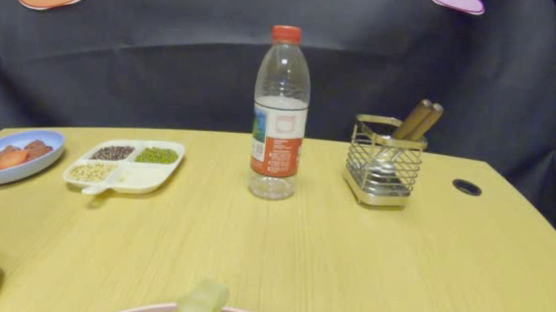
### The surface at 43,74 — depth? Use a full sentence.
The surface at 43,74 appears at a camera distance of 64.1 cm.

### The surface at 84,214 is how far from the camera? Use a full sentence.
The distance from the camera to the surface at 84,214 comes out to 31.3 cm.

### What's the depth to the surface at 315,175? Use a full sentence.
In camera coordinates, the surface at 315,175 has a depth of 46.9 cm.

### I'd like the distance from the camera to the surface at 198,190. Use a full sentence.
The range from the camera to the surface at 198,190 is 39.6 cm.

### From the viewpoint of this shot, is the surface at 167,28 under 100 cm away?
yes

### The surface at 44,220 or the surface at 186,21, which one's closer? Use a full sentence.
In this photo, of the surface at 186,21 and the surface at 44,220, the one closer to the camera is the surface at 44,220.

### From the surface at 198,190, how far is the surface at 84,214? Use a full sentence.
As the crow flies, the surface at 198,190 to the surface at 84,214 is 14.6 cm.

